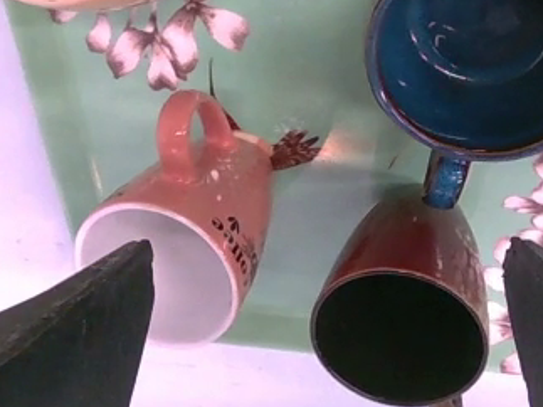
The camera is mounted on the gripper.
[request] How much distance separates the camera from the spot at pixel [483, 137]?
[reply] 23.1 centimeters.
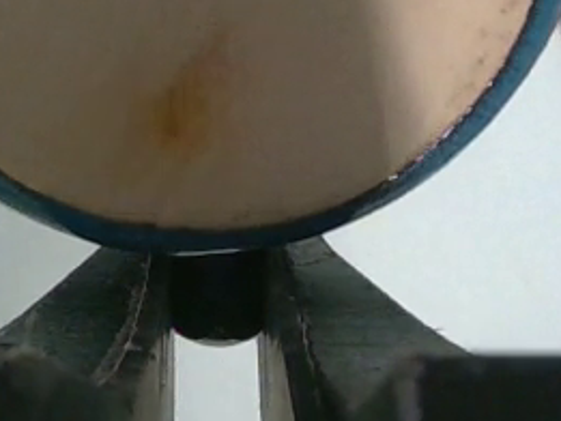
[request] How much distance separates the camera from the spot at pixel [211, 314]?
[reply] 11.3 centimeters.
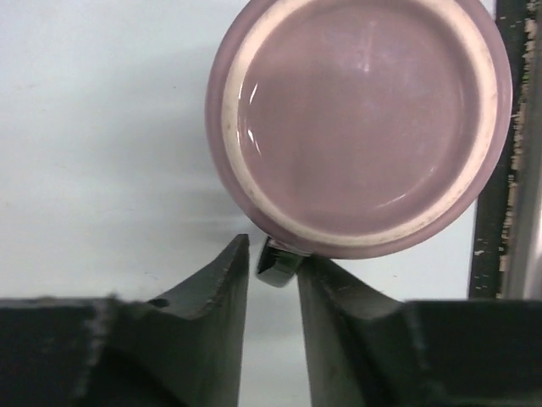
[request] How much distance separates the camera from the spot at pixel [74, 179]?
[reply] 19.2 centimeters.
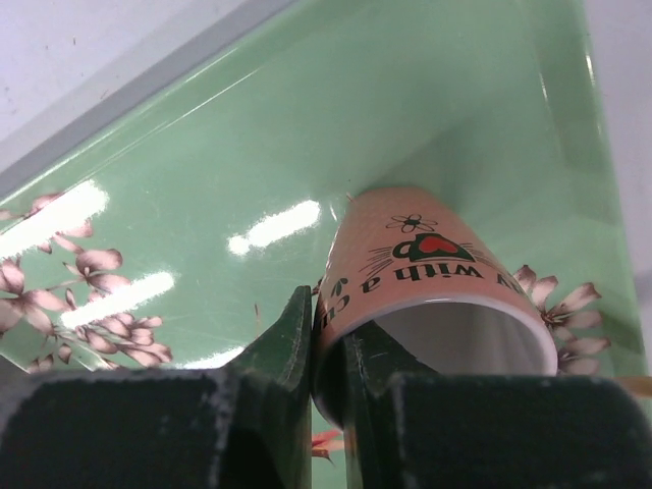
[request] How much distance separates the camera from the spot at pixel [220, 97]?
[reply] 15.5 centimeters.
